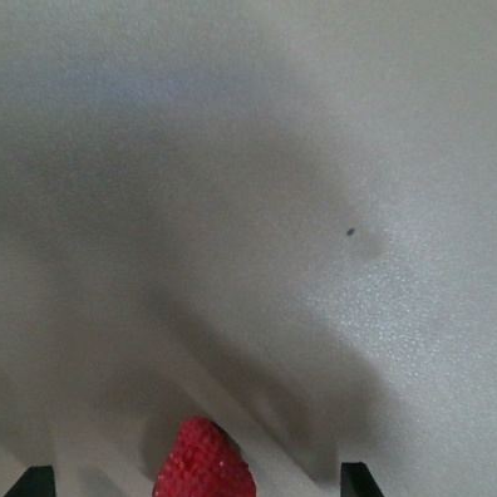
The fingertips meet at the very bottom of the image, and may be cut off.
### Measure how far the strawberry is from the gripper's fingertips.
26 millimeters

